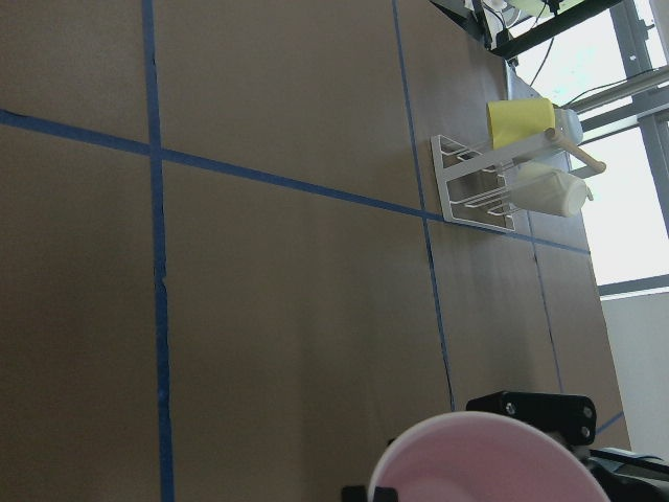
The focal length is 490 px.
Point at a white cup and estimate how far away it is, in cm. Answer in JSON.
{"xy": [545, 188], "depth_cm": 68.6}
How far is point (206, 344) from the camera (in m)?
0.381
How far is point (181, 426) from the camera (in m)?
0.352
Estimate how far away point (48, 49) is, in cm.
33.7
